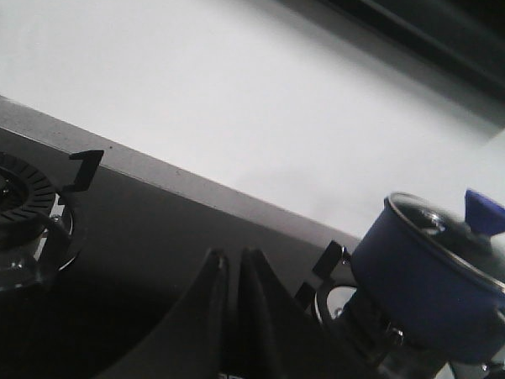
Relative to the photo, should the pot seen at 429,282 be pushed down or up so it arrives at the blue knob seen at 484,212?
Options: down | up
up

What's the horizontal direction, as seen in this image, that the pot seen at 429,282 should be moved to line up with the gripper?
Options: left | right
left

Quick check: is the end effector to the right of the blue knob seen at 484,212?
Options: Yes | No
No

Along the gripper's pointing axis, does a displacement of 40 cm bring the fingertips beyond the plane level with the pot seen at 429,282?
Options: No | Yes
Yes

